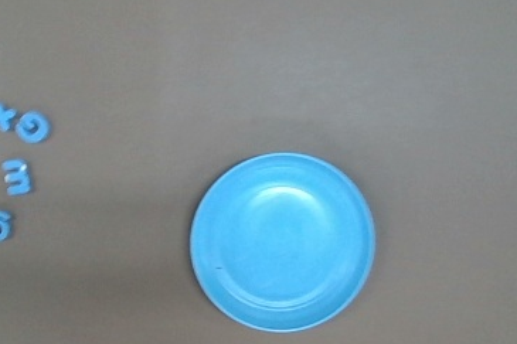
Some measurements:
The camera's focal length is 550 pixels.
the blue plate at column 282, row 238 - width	199 mm
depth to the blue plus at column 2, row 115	590 mm
